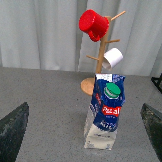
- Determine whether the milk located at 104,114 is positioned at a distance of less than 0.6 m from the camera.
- yes
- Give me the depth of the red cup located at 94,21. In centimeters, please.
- 39.2 cm
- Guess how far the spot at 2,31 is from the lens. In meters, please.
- 0.592 m
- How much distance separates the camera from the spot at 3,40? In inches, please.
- 24.2 in
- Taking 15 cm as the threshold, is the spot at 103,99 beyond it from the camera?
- yes
